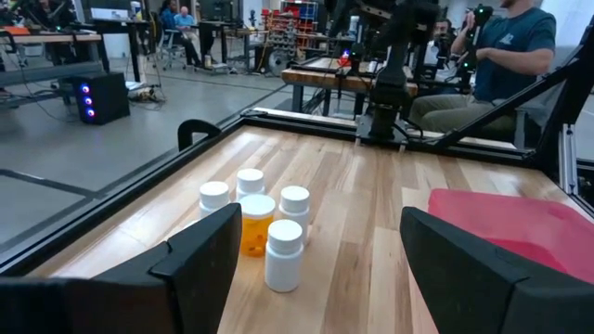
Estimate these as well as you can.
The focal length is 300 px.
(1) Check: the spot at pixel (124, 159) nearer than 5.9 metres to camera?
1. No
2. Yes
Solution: 2
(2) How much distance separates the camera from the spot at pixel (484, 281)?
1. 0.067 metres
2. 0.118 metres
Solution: 1
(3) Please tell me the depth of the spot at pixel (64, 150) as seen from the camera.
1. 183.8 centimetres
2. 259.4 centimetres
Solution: 2
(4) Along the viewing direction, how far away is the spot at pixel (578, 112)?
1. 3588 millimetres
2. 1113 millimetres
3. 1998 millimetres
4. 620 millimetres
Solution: 4
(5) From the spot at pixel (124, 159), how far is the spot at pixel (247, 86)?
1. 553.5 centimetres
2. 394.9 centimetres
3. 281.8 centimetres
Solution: 3
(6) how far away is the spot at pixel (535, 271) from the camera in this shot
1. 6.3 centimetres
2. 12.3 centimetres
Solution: 1
